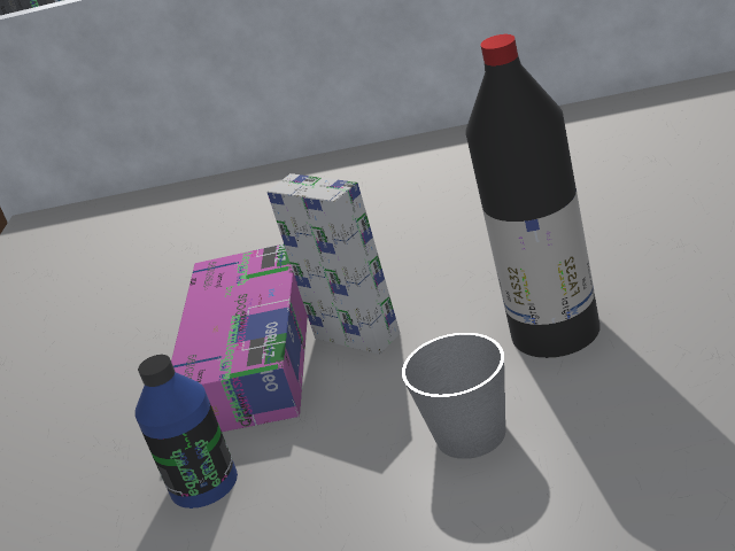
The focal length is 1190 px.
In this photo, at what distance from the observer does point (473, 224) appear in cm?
140.2

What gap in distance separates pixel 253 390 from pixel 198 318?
14.1 centimetres

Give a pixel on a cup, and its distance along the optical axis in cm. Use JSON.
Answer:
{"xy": [464, 412], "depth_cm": 101.6}

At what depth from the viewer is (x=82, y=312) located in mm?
1454

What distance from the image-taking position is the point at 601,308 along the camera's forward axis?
47.17 inches

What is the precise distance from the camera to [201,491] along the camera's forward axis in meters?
1.079

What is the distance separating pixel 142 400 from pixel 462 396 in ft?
0.931

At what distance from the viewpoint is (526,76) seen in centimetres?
103.4

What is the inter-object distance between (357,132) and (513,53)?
648mm

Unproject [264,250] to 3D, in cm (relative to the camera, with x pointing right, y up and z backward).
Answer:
(-11.7, 2.8, -134.3)

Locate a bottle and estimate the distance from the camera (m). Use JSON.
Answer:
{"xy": [183, 435], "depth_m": 1.046}

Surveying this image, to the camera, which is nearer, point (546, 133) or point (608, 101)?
point (546, 133)

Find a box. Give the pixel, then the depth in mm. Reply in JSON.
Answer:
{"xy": [245, 338], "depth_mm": 1197}

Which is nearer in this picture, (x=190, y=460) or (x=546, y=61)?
(x=190, y=460)

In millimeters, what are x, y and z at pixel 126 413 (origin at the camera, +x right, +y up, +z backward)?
(-254, -146, -1245)

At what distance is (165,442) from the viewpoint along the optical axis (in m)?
1.048

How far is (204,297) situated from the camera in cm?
128.6

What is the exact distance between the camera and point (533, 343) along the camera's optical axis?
1.148 m

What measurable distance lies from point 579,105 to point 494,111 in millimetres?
601
